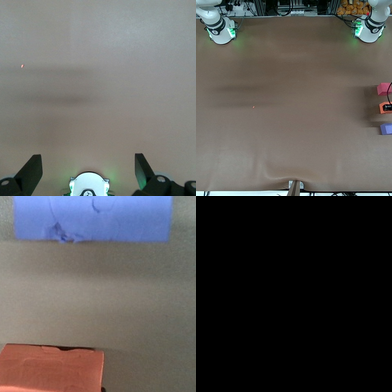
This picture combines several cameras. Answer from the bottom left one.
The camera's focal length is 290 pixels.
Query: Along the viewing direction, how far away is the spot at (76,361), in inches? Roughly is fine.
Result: 7 in
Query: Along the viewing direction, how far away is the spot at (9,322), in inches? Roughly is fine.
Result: 7 in
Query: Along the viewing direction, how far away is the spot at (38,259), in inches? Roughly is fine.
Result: 7 in
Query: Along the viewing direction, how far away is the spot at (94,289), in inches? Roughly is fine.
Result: 7 in
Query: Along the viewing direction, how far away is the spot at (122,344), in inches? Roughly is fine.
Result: 7 in
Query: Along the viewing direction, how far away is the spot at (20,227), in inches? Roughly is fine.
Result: 4 in
